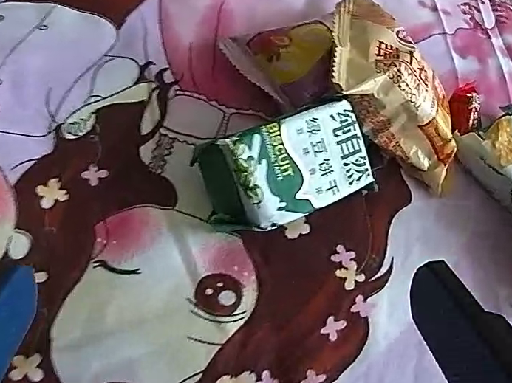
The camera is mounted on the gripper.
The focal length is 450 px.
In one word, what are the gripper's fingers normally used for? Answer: Grasping
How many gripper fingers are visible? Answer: Two gripper fingers are visible.
Jaw opening for the green biscuit packet located at x=286, y=171, in m? Answer: 0.040 m
What size is the green biscuit packet located at x=286, y=171 along its longest edge, in m? Answer: 0.071 m
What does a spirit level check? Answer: A spirit level checks whether a surface is horizontal or vertical.
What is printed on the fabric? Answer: Cartoon faces and small flowers
Work out how far the green biscuit packet located at x=286, y=171 is from the cartoon-printed blanket located at x=74, y=293. (in m) Answer: 0.096 m
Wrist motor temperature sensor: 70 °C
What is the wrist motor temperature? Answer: 70 °C
